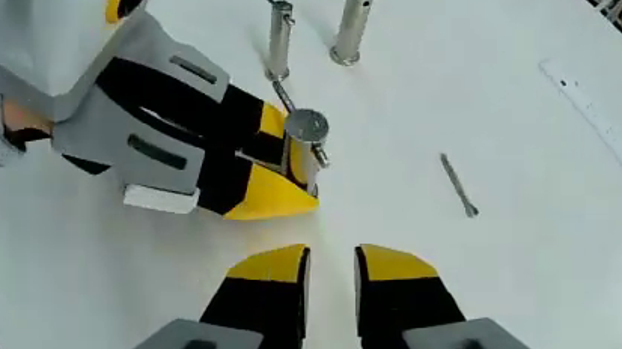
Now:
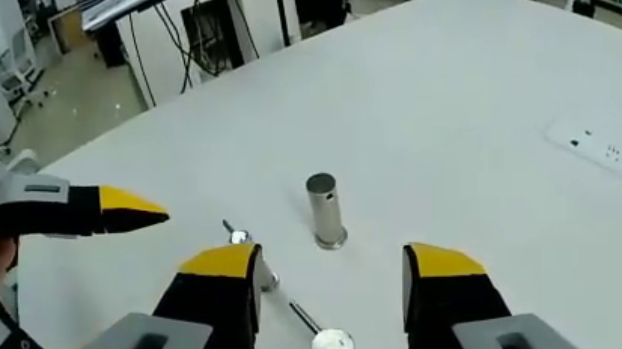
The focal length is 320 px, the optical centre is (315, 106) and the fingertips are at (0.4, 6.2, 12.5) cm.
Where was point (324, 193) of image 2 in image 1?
out of view
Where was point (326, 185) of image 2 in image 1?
out of view
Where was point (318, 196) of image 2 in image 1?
[356, 0]
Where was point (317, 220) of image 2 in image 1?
[341, 28]
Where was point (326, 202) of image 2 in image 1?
[359, 10]
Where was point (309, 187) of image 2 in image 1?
out of view
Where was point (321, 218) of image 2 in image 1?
[346, 26]
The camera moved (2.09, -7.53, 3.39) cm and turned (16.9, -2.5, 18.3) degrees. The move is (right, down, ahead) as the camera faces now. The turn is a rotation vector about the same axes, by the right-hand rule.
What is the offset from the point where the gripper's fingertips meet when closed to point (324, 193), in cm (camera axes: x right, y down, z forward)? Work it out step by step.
In image 1: out of view, so can't triangulate
Estimated depth ≈ 19.8 cm
Right of the camera = (x - centre x) * depth / focal length = (324 - 315) * 19.8 / 320 = 0.6 cm
Down from the camera = (y - centre y) * depth / focal length = (193 - 106) * 19.8 / 320 = 5.4 cm
Offset = (right, down, depth) - fingertips = (0.6, 5.4, 19.8) - (0.4, 6.2, 12.5) = (0.2, -0.8, 7.3) cm
Would the fingertips close on that exact spot? no
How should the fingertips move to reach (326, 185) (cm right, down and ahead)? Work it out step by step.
In image 1: out of view, so can't triangulate
Estimated depth ≈ 20.2 cm
Right of the camera = (x - centre x) * depth / focal length = (326 - 315) * 20.2 / 320 = 0.7 cm
Down from the camera = (y - centre y) * depth / focal length = (185 - 106) * 20.2 / 320 = 5.0 cm
Offset = (right, down, depth) - fingertips = (0.7, 5.0, 20.2) - (0.4, 6.2, 12.5) = (0.3, -1.2, 7.7) cm
Would the fingertips close on that exact spot? no
